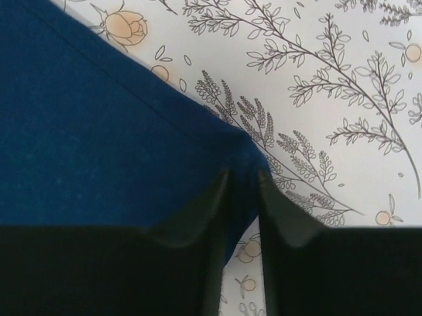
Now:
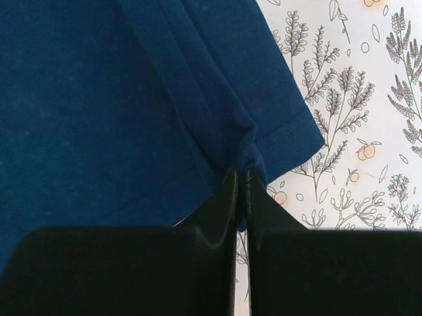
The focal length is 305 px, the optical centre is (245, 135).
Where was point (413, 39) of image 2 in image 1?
[239, 98]
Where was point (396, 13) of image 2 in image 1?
[199, 81]
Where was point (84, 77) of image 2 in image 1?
out of view
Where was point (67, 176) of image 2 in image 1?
out of view
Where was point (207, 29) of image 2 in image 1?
out of view
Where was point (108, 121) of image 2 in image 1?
out of view
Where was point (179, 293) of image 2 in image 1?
on the gripper
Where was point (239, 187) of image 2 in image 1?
on the gripper
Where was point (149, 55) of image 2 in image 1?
out of view
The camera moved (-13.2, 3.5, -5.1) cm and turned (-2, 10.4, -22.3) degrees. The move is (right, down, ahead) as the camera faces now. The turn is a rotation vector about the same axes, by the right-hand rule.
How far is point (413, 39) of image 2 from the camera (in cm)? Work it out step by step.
Match in image 1: (239, 98)
Lens distortion: small
Without the rotation = (239, 98) rotated by (2, -10.4, 22.3) degrees = (201, 76)
Disparity in x = 201 − 413 = -212 px
Pixels from centre = 201 − 245 = -44 px
Depth = (focal length × move right − pixels from centre × move ahead) / disparity = (305 × (-13.2) − (-44) × (-5.1)) / (-212) = (-4026 − 224.4) / (-212) = -4250.4 / (-212) = 20.0 cm
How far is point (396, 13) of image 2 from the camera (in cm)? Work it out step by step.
Match in image 1: (199, 81)
Lens distortion: small
Without the rotation = (199, 81) rotated by (2, -10.4, 22.3) degrees = (169, 43)
Disparity in x = 169 − 396 = -227 px
Pixels from centre = 169 − 245 = -76 px
Depth = (focal length × move right − pixels from centre × move ahead) / disparity = (305 × (-13.2) − (-76) × (-5.1)) / (-227) = (-4026 − 387.6) / (-227) = -4413.6 / (-227) = 19.4 cm
